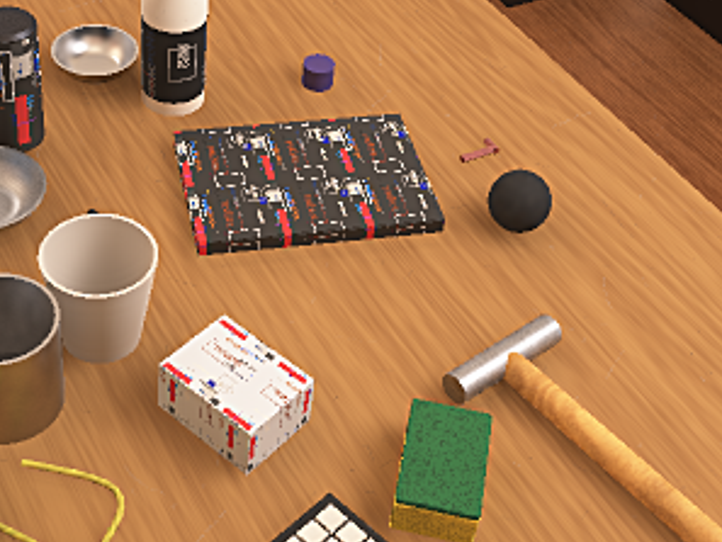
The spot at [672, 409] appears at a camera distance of 1061 millimetres.
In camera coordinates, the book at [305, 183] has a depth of 1180 millimetres.
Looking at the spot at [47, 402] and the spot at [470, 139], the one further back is the spot at [470, 139].
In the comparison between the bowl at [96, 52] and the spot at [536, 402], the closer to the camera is the spot at [536, 402].
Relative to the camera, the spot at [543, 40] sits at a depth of 2756 millimetres.
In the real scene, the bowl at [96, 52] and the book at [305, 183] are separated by 289 millimetres, point to point.
